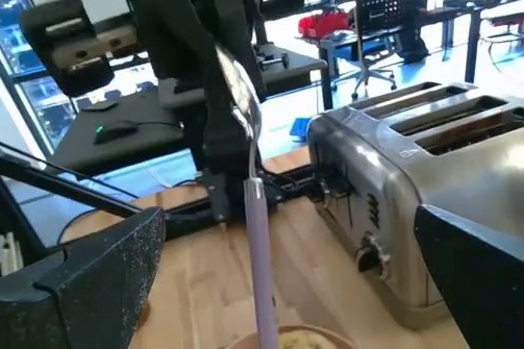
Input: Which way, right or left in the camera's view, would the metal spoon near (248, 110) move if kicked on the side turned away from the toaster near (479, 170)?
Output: right
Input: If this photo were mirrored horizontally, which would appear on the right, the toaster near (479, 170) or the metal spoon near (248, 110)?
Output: the metal spoon
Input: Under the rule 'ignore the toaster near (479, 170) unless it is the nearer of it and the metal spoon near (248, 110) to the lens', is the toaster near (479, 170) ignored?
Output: yes
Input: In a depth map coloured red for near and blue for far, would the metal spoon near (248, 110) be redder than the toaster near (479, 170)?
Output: yes
